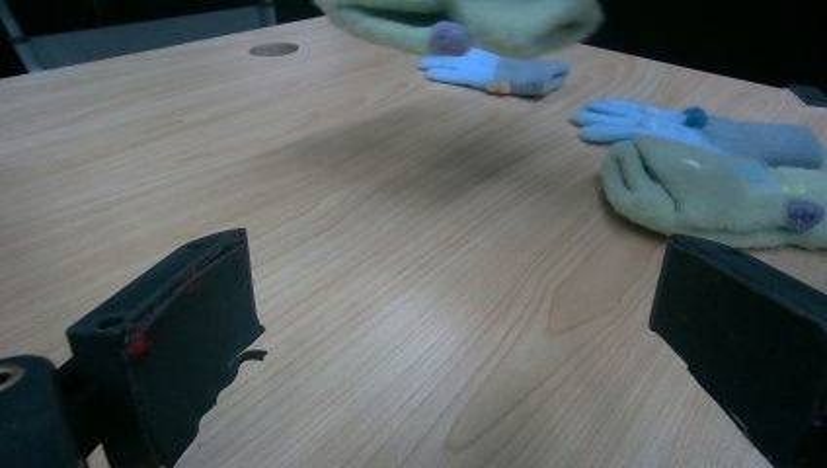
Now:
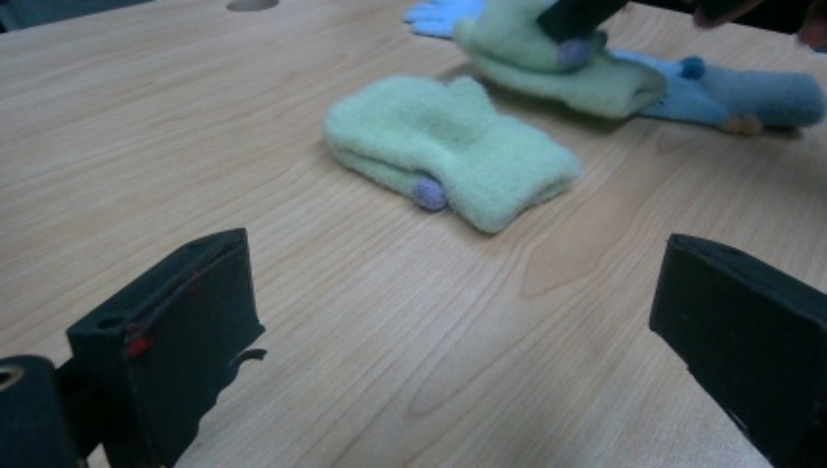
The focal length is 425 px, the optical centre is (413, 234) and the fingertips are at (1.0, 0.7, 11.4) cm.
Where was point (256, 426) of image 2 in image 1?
[296, 455]
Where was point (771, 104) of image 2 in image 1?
[773, 153]
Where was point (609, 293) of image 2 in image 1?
[632, 331]
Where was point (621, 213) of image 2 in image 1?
[638, 254]
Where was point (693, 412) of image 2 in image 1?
[724, 449]
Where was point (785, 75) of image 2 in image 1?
[782, 126]
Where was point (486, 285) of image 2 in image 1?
[514, 321]
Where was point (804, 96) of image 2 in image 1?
[803, 146]
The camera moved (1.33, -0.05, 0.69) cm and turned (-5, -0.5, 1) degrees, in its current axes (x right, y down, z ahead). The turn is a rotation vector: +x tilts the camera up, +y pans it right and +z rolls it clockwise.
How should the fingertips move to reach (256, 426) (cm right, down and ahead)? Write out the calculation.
Same point in image 1: (296, 455)
Lens distortion: small
Without the rotation = (296, 455) rotated by (5, 0.5, -1) degrees = (308, 411)
Shift in x = 308 - 256 = 52 px
Pixels from centre = 308 - 413 = -105 px
Depth = (focal length * move right - pixels from centre * move ahead) / shift = (425 * 1.33 - (-105) * 0.69) / 52 = (565.25 - (-72.45)) / 52 = 637.7 / 52 = 12.3 cm
Right of the camera = (x - centre x) * depth / focal length = (256 - 413) * 12.3 / 425 = -4.5 cm
Down from the camera = (y - centre y) * depth / focal length = (426 - 234) * 12.3 / 425 = 5.6 cm
Offset = (right, down, depth) - fingertips = (-4.5, 5.6, 12.3) - (1.0, 0.7, 11.4) = (-5.5, 4.9, 0.9) cm
Is that point where the fingertips would close? no
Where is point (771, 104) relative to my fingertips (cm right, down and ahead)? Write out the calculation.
Same point in image 1: (773, 153)
Lens distortion: small
Without the rotation = (773, 153) rotated by (5, 0.5, -1) degrees = (785, 106)
Shift in x = 785 - 771 = 14 px
Pixels from centre = 785 - 413 = 372 px
Depth = (focal length * move right - pixels from centre * move ahead) / shift = (425 * 1.33 - 372 * 0.69) / 14 = (565.25 - 256.68) / 14 = 308.57 / 14 = 22.0 cm
Right of the camera: about 18.7 cm
Down from the camera: about -6.8 cm
Offset = (right, down, depth) - fingertips = (18.7, -6.8, 22.0) - (1.0, 0.7, 11.4) = (17.7, -7.5, 10.6) cm
Is that point where the fingertips would close? no
